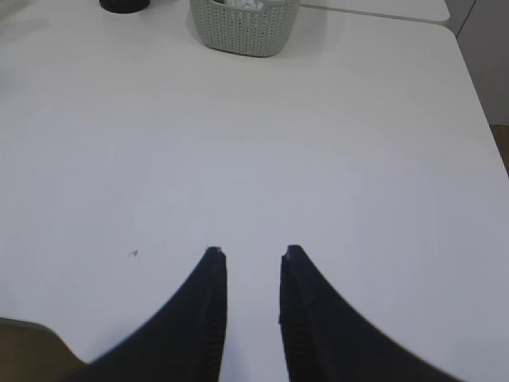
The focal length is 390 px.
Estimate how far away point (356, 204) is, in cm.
41.1
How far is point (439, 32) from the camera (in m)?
0.648
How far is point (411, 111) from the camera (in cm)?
51.4
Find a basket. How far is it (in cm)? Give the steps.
Position in the image: (245, 26)
Edges: (196, 29), (291, 29)
Size in the image = 291 - 196 = 95 px
Physical size: about 13.5 cm
Distance = focal length * physical size / size in the image = 390 * 13.5 / 95 = 55.4 cm
